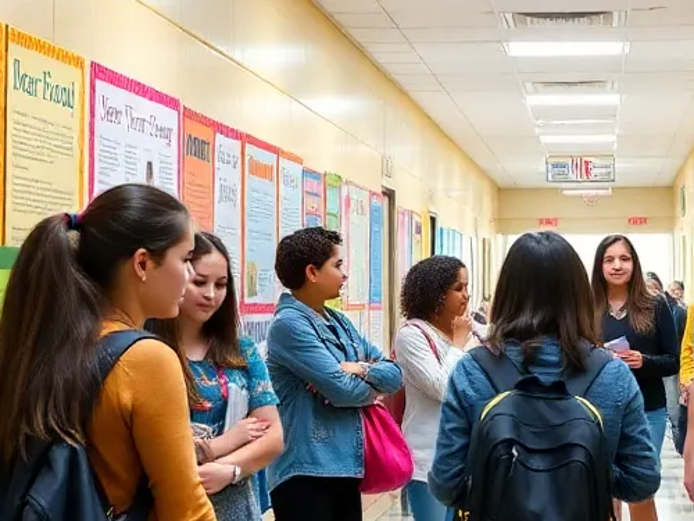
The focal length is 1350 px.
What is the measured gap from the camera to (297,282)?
434cm

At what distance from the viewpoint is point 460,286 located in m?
4.78

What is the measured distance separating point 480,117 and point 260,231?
7.63 m

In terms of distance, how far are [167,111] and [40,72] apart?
1.23m

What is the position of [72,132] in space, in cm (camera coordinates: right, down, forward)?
(-91, -43, 468)

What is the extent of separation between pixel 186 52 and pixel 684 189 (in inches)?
517

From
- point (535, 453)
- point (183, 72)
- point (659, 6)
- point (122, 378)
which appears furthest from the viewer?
point (659, 6)

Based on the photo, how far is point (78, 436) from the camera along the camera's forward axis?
2063 millimetres

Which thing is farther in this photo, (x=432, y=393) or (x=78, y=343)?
(x=432, y=393)

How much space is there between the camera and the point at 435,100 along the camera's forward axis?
12982 millimetres

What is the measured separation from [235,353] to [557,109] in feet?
33.9

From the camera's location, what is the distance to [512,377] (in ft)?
8.71

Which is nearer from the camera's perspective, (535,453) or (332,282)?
(535,453)

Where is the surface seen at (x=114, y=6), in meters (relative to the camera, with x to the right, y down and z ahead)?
(-0.85, -0.94, 5.12)

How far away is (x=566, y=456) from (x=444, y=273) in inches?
88.0

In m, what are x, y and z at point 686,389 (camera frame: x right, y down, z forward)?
(1.49, 0.57, 5.84)

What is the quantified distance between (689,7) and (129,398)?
23.5 ft

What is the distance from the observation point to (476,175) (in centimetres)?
1916

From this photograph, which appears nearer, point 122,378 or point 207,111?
point 122,378

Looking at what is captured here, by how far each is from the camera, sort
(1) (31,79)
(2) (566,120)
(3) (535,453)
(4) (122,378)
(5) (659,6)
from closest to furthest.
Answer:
(4) (122,378)
(3) (535,453)
(1) (31,79)
(5) (659,6)
(2) (566,120)

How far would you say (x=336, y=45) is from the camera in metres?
9.40

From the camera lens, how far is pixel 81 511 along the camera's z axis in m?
2.03

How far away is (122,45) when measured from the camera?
519cm
